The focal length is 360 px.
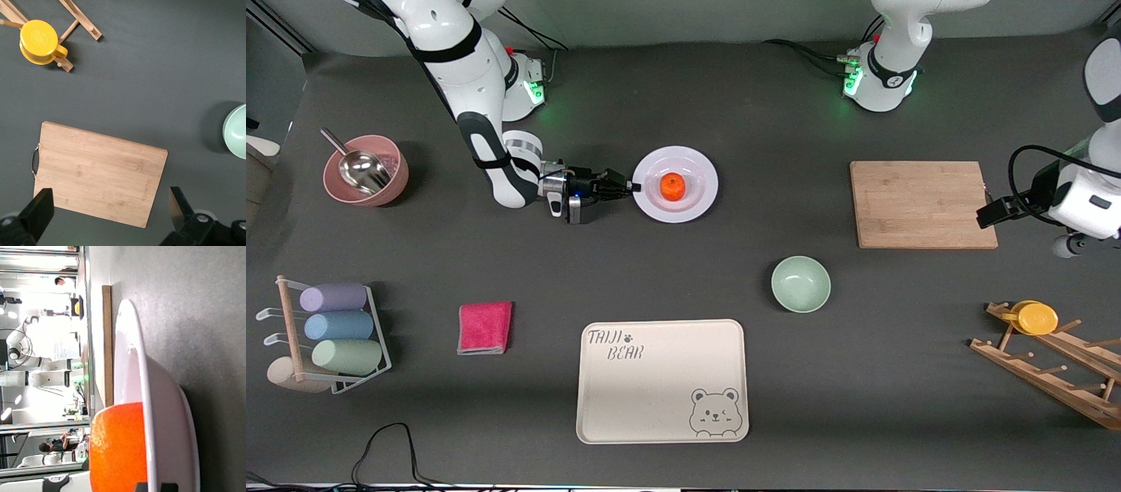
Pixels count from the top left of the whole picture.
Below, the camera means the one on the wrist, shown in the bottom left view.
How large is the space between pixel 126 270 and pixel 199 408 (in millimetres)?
306

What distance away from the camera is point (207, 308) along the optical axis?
0.608 ft

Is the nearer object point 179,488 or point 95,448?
point 179,488

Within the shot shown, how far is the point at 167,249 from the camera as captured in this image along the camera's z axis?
0.261 m

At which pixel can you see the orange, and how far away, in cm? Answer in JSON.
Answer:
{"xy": [117, 454], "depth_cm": 20.3}

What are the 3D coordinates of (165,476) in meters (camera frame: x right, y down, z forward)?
(0.019, 0.048, 0.157)

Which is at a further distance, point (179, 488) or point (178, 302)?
point (178, 302)

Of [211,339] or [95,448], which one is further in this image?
[95,448]

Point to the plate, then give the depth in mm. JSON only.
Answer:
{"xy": [151, 382], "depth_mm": 175}

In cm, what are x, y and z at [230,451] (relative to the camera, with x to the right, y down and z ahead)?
(5.0, 3.9, 16.2)

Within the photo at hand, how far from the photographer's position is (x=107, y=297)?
0.678 meters

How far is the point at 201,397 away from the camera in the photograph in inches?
7.86

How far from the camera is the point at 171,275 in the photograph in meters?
0.254

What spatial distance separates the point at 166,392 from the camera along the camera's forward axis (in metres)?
0.179

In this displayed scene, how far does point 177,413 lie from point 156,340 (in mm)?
139

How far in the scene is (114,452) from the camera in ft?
0.669

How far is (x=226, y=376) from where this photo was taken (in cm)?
16.3

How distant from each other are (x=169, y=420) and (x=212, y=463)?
39mm

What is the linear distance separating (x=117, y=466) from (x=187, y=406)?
5.3 cm
